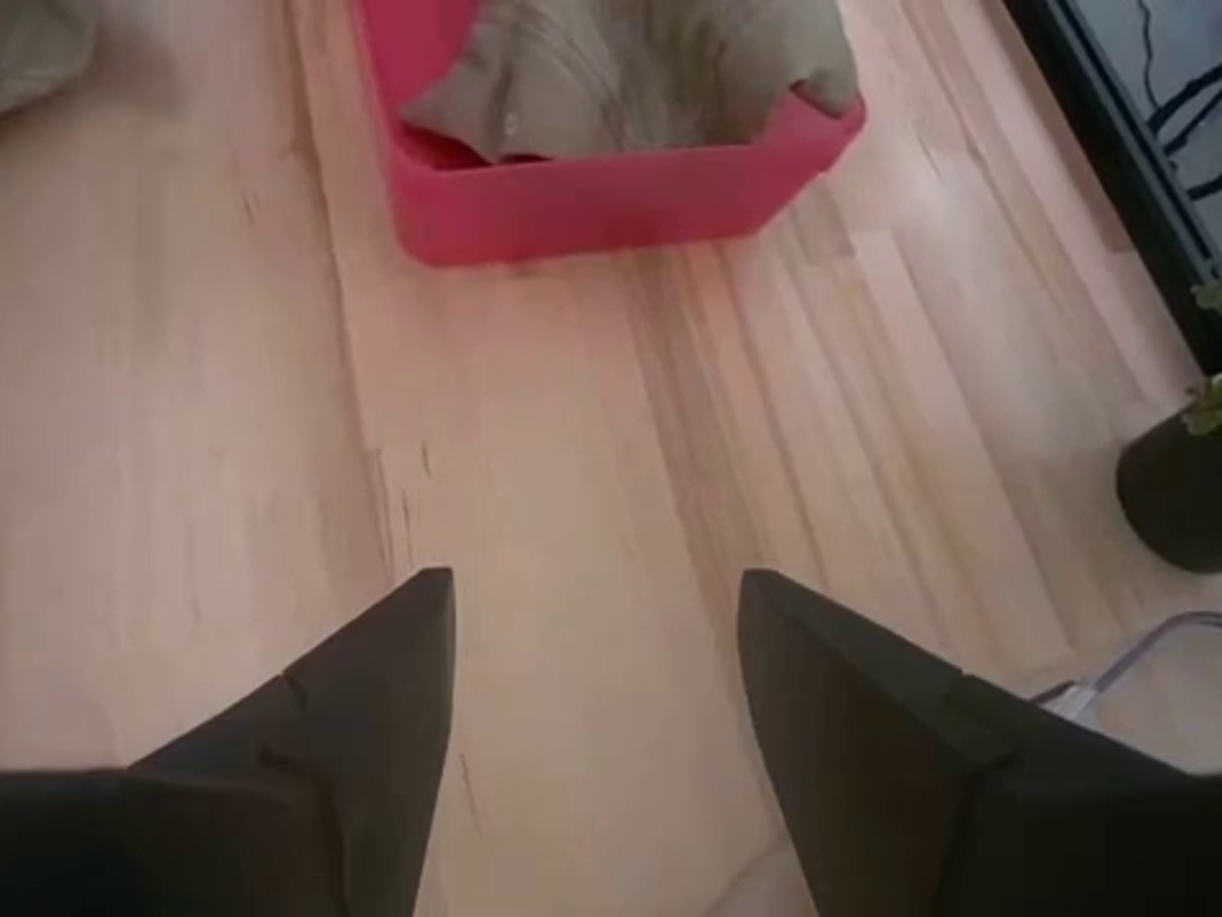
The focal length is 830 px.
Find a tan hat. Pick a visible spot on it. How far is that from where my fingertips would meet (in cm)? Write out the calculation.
Where the fingertips would meet: pixel (611, 602), depth ~ 10.9 cm
Tan hat: pixel (589, 77), depth ~ 28.4 cm
Forward = object depth - fingertip depth = 28.4 - 10.9 = 17.5 cm
Right of the fingertips ~ 1.0 cm
Down from the fingertips ~ -15.1 cm
Straight-line distance = sqrt(forward**2 + right**2 + down**2) = sqrt(17.5**2 + 1.0**2 + (-15.1)**2) = 23.1 cm
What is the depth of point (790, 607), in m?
0.09
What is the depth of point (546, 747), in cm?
27.9
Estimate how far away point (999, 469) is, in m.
0.35
